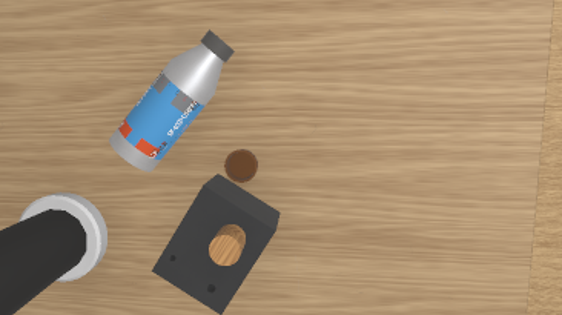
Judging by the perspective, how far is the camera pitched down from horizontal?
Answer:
Approx. 83°
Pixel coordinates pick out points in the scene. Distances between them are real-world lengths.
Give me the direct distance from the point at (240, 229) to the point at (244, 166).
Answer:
Approx. 85mm
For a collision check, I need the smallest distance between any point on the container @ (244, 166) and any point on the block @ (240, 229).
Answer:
Approx. 5mm
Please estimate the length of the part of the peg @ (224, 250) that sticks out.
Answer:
Approx. 35mm
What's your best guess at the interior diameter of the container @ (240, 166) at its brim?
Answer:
Approx. 27mm
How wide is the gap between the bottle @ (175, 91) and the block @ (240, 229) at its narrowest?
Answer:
Approx. 48mm
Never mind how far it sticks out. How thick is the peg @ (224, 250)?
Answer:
Approx. 25mm
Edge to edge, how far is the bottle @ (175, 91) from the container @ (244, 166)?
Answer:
Approx. 46mm
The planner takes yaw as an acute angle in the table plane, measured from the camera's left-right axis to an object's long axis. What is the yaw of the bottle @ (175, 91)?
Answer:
Approx. 49°
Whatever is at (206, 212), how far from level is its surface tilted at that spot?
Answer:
Approx. 0°
